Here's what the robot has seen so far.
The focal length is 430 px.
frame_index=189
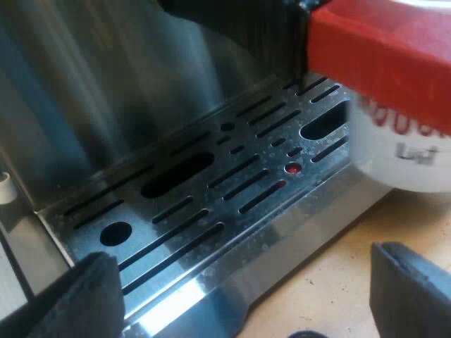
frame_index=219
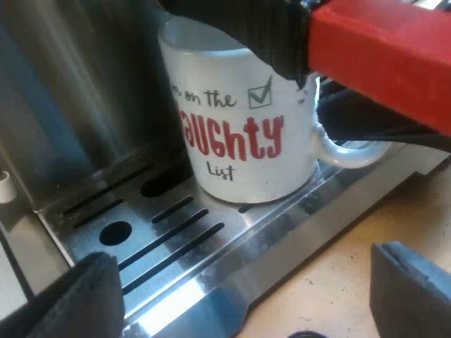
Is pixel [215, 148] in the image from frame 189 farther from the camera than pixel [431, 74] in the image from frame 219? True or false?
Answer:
true
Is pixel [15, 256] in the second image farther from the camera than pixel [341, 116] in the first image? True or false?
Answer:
false
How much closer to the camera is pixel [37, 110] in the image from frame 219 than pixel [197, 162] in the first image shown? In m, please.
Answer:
0.043 m
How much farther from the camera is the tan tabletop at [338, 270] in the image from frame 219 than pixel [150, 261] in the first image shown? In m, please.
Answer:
0.041 m
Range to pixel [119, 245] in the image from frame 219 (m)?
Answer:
0.235 m
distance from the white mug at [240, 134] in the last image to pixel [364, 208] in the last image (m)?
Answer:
0.114 m
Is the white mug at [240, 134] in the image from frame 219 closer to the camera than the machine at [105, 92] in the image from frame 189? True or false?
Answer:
true
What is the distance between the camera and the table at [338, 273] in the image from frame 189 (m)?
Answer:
0.266 m
